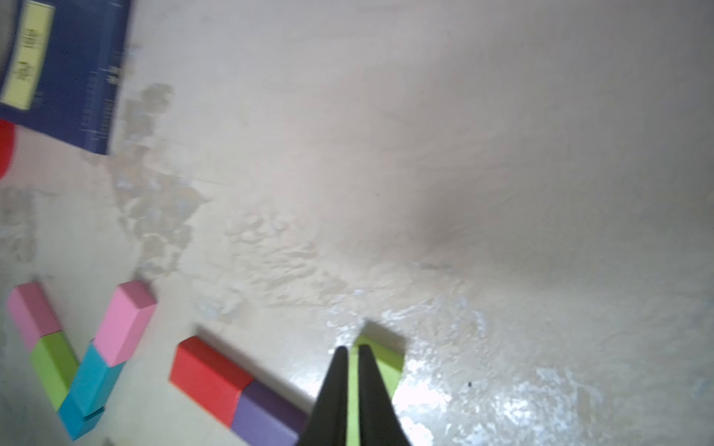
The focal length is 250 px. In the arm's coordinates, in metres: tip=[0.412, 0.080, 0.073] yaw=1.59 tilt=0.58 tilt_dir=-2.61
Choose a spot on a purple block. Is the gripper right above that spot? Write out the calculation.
Purple block: pixel (269, 422)
Where the gripper would land: (385, 315)
Error right in the image: about -0.073 m
Error up in the image: about -0.067 m
Image right, in the arm's axes = (cos(yaw), sin(yaw)) = (cos(1.59), sin(1.59)) = (-0.019, 1.000)
Image up, in the arm's axes = (-sin(yaw), cos(yaw)) = (-1.000, -0.019)
Move = error right * image right + error up * image up = -0.073 * (-0.019, 1.000) + (-0.067) * (-1.000, -0.019) = (0.068, -0.072) m
New position = tip + move = (0.412, 0.080) + (0.068, -0.072) = (0.480, 0.008) m
Length of the move = sqrt(0.068^2 + (-0.072)^2) = 0.099 m
Lined up (within 0.02 m)? 0.099 >= 0.02, so no
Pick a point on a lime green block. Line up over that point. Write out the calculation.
Lime green block: pixel (55, 359)
Where the gripper would land: (385, 315)
Error right in the image: about -0.312 m
Error up in the image: about -0.067 m
Image right, in the arm's axes = (cos(yaw), sin(yaw)) = (cos(1.59), sin(1.59)) = (-0.019, 1.000)
Image up, in the arm's axes = (-sin(yaw), cos(yaw)) = (-1.000, -0.019)
Move = error right * image right + error up * image up = -0.312 * (-0.019, 1.000) + (-0.067) * (-1.000, -0.019) = (0.073, -0.311) m
New position = tip + move = (0.412, 0.080) + (0.073, -0.311) = (0.485, -0.231) m
Length of the move = sqrt(0.073^2 + (-0.311)^2) = 0.319 m
Already lined up (within 0.02 m)? 0.319 >= 0.02, so no
